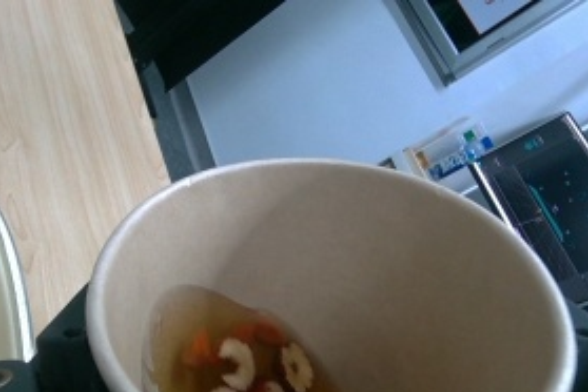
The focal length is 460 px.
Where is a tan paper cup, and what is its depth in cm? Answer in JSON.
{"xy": [414, 294], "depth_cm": 10.3}
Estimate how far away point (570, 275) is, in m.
1.48
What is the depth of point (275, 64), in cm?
160.6
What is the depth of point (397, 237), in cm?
10.3
